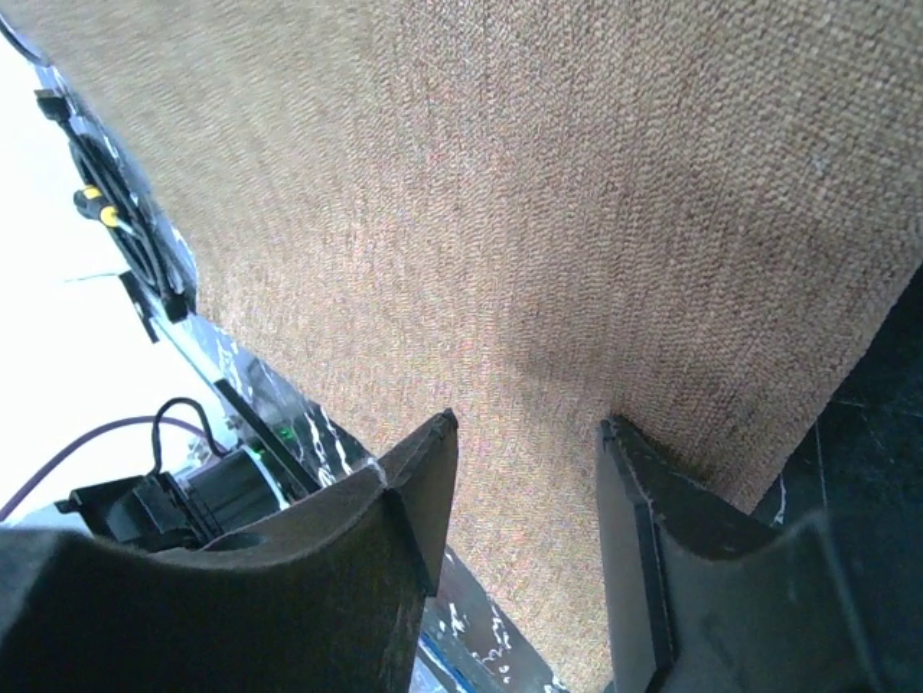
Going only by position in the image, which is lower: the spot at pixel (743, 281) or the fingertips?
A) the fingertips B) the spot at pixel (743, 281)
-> A) the fingertips
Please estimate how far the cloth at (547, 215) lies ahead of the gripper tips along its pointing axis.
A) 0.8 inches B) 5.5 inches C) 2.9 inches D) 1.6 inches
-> A) 0.8 inches
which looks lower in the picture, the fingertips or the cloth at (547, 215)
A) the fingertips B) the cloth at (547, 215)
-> A) the fingertips
